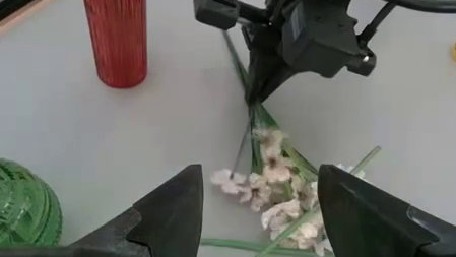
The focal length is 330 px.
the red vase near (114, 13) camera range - 10.5 inches
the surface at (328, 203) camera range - 3.8 inches
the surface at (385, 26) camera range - 19.7 inches
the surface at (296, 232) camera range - 11.3 inches
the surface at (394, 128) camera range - 15.1 inches
